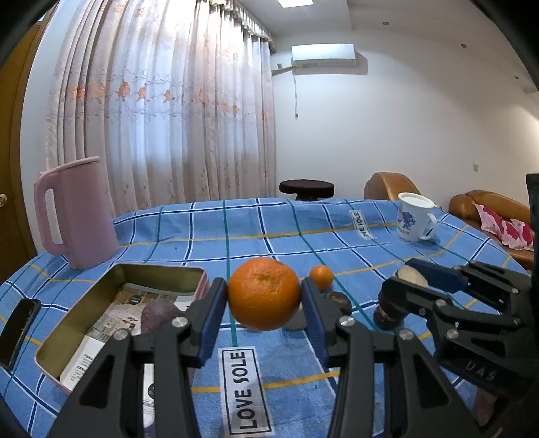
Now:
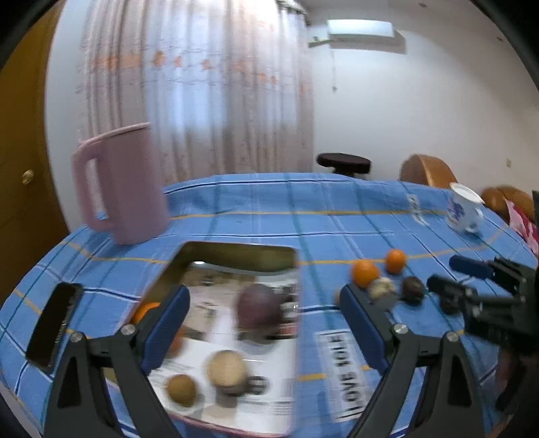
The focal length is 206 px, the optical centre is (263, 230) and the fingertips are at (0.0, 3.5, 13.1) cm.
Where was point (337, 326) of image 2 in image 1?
[242, 344]
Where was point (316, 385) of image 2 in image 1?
[211, 398]
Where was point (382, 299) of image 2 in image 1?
[295, 317]
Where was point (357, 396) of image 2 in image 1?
[251, 414]
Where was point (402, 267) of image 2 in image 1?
[330, 284]
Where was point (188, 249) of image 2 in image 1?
[119, 272]
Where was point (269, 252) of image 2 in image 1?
[187, 273]
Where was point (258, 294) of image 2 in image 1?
[157, 307]
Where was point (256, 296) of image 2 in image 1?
[155, 309]
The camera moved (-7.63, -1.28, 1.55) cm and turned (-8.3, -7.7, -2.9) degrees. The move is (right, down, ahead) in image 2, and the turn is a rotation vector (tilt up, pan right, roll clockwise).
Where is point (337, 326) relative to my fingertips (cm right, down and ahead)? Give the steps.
Same point in image 1: (242, 344)
Lens distortion: too large to triangulate
Estimated depth ≈ 18.7 cm
Right of the camera ≈ 7.6 cm
Down from the camera ≈ 9.9 cm
Offset = (right, down, depth) - fingertips = (7.6, 9.9, 18.7) - (0.0, 3.5, 13.1) = (7.6, 6.4, 5.6) cm
Is that point where the fingertips would close? no
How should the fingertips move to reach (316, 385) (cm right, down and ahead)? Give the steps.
Same point in image 1: (211, 398)
Lens distortion: too large to triangulate
Estimated depth ≈ 13.4 cm
Right of the camera ≈ 4.5 cm
Down from the camera ≈ 13.1 cm
Offset = (right, down, depth) - fingertips = (4.5, 13.1, 13.4) - (0.0, 3.5, 13.1) = (4.5, 9.6, 0.3) cm
Is that point where the fingertips would close? no
